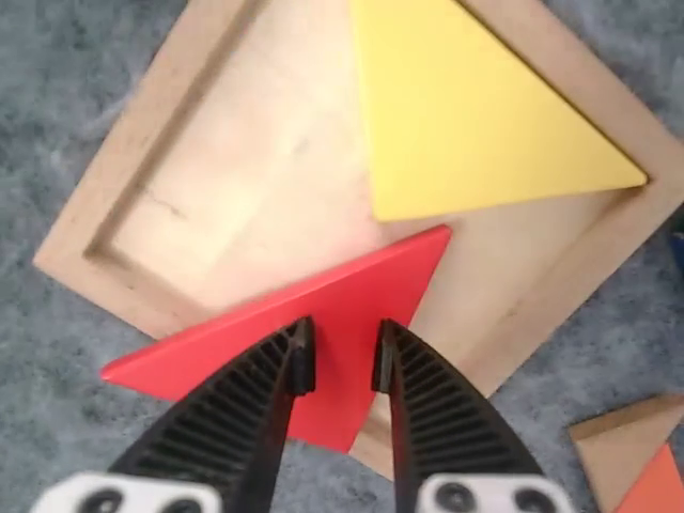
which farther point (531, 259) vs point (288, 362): point (531, 259)
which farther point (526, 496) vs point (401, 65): point (401, 65)
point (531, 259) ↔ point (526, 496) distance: 73 millimetres
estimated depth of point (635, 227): 124 millimetres
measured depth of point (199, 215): 128 millimetres
